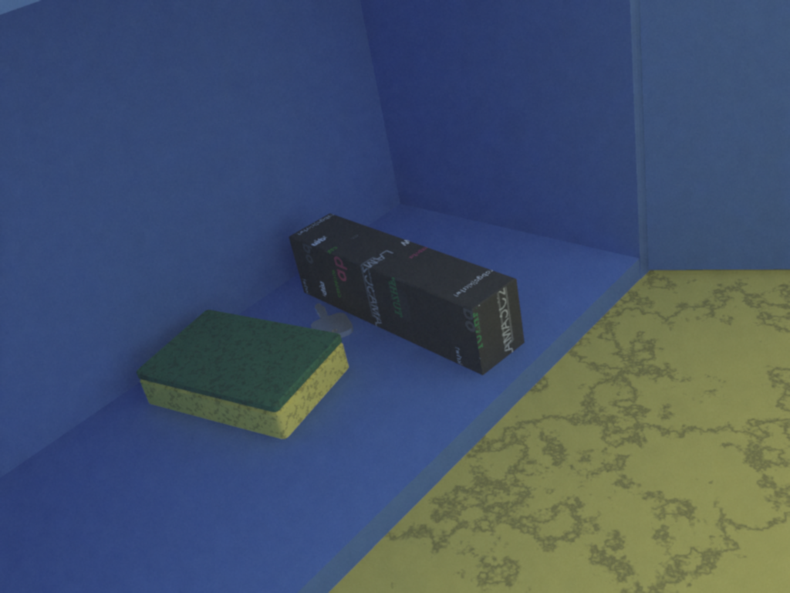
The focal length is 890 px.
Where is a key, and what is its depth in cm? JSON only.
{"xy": [332, 322], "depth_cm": 59.9}
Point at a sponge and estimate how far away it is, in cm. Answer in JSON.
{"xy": [244, 371], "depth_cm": 52.7}
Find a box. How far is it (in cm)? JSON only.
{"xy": [411, 291], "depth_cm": 53.8}
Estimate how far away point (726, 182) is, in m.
0.565
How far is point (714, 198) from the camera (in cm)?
57.3
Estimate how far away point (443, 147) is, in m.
0.674
